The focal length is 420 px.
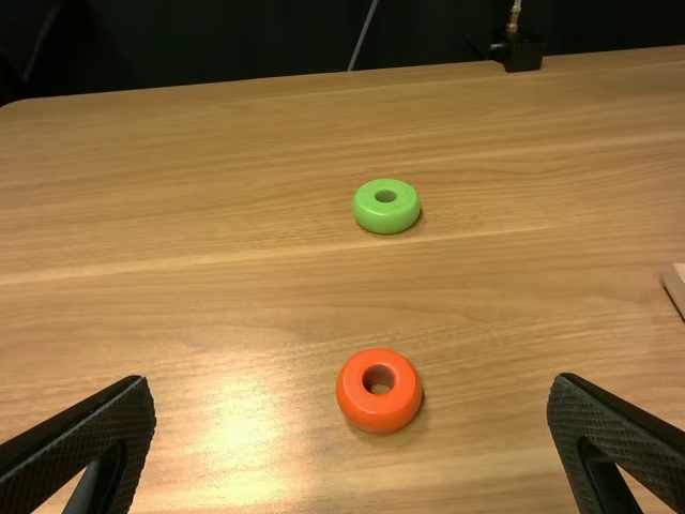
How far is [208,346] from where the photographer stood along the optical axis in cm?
25.3

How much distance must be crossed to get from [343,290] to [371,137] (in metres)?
0.210

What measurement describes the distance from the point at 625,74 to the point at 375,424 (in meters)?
0.560

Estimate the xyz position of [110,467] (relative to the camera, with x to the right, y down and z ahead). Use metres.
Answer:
(-0.038, 0.035, 0.068)

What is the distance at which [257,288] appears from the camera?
0.286 m

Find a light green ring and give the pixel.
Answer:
(384, 223)

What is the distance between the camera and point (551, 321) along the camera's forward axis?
0.834 feet

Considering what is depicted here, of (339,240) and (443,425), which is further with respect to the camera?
(339,240)

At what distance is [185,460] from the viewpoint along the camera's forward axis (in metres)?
0.204

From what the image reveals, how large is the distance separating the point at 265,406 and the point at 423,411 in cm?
8.3

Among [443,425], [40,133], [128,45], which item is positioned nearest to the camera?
[443,425]

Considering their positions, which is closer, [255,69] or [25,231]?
[25,231]

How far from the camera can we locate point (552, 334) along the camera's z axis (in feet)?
0.810

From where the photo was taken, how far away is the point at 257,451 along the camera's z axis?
20.6 cm

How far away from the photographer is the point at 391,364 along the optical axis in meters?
0.216

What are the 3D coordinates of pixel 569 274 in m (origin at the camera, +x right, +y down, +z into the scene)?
(0.151, 0.013, 0.281)

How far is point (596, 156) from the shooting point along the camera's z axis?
1.267ft

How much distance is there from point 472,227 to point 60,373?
29.0 cm

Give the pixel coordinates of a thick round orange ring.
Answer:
[380, 409]
